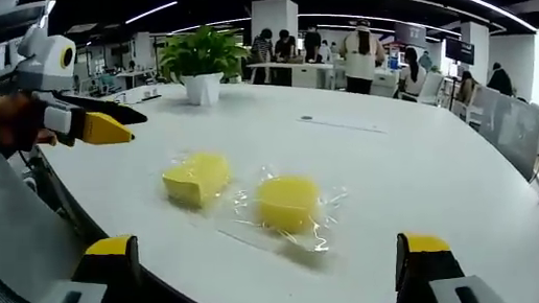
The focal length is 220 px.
Input: How wide is the rounder block at <288, 203> where the fingers would close on it? Roughly is fine. Spell it out.
Output: seven centimetres
Input: Which is more close to camera, the potted plant at <206, 56> or the white desk at <434, 208>?
Output: the white desk
Input: Which one is more distant from the lens: the rounder block at <288, 203> or the wedge-like block at <196, 179>?
Output: the wedge-like block
